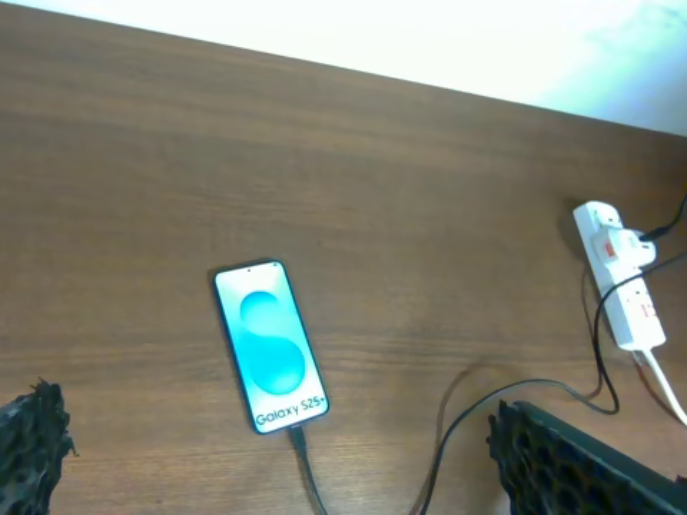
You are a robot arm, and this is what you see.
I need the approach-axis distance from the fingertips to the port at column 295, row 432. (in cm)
24.2 centimetres
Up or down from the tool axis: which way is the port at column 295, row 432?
down
